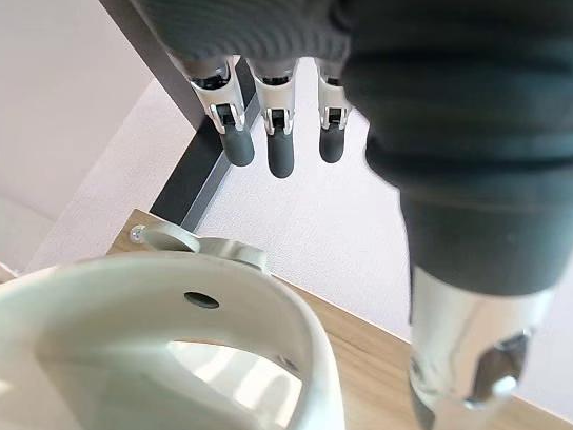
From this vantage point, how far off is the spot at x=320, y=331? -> 8.2 centimeters.
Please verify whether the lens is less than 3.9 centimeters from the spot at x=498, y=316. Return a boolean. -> False
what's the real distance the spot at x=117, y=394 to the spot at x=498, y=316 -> 9.1 centimeters.
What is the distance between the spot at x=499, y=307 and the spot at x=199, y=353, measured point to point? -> 8.7 centimeters.
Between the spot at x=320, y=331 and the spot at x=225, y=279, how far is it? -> 2.8 centimeters.
